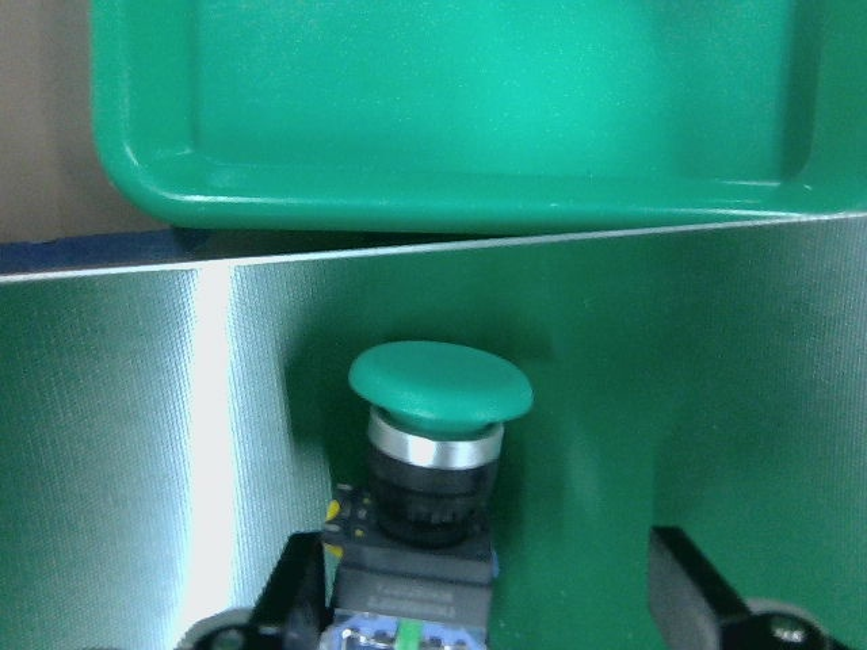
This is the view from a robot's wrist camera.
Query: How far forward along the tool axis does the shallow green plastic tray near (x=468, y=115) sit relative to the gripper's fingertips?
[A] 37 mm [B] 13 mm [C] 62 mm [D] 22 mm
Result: C
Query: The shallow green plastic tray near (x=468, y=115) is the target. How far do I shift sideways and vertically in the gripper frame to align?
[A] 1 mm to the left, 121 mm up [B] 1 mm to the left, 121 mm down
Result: A
